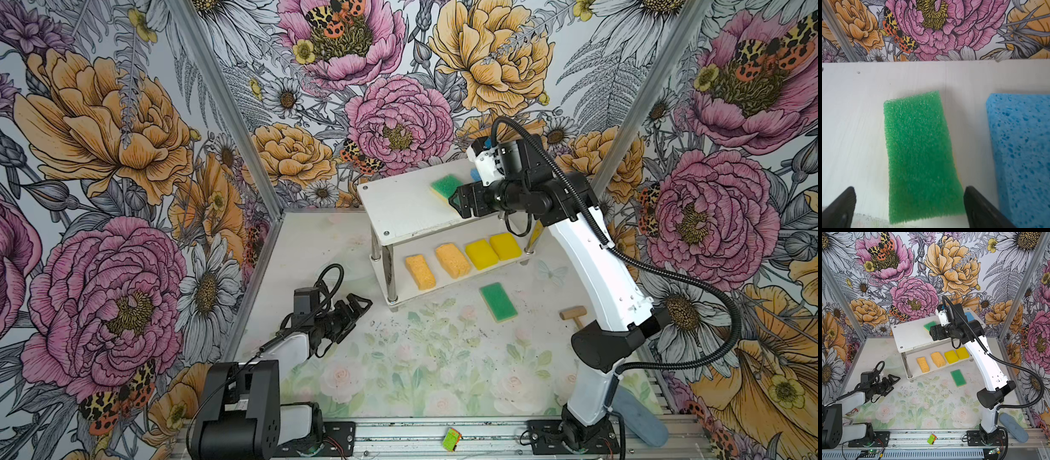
How far does the camera sit from the blue sponge located at [1039, 154], in inches? ~5.2 in
Guess how far the green sponge located at [920, 154] is from the lens. (Unit: inches) ~4.7 in
Depth of the spot at [977, 79] from the viewer, in inches? ~7.5 in
